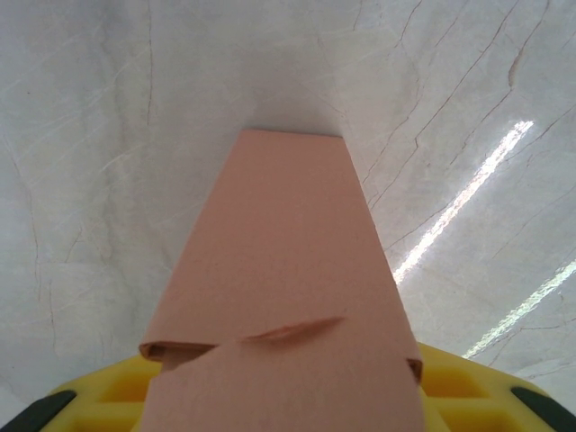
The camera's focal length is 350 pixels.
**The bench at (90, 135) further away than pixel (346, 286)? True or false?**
True.

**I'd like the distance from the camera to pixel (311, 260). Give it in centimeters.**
7.3 cm.

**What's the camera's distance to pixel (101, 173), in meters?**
0.156 m.

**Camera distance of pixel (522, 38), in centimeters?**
11.3 cm.

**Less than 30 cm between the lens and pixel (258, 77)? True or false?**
True.

